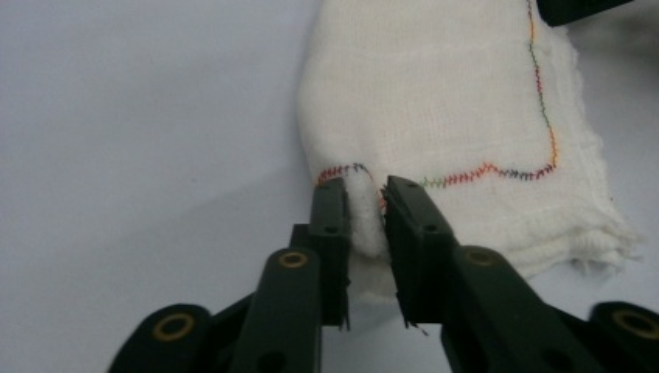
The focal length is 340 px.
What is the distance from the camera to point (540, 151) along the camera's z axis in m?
0.131

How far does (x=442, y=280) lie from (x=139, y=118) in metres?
0.126

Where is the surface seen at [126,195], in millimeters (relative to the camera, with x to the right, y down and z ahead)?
(-74, 3, 122)

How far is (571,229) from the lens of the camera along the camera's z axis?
0.117 metres

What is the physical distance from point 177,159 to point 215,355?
90mm

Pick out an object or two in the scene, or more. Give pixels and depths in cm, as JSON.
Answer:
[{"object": "cloth", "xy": [434, 100], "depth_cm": 13.1}]

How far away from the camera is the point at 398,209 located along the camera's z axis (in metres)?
0.086

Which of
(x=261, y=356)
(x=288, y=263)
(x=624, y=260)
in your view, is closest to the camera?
(x=261, y=356)

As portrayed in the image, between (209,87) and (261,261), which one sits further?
(209,87)

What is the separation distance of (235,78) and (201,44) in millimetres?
24

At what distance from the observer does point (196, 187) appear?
0.417 feet

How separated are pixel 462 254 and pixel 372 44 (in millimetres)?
101

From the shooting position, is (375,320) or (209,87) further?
(209,87)

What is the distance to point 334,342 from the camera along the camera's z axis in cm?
11.5

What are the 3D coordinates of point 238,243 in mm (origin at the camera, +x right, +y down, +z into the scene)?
(-33, 20, 122)

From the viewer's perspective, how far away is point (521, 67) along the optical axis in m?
0.152

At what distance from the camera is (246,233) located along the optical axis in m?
0.124

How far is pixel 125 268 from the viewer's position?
0.113 meters
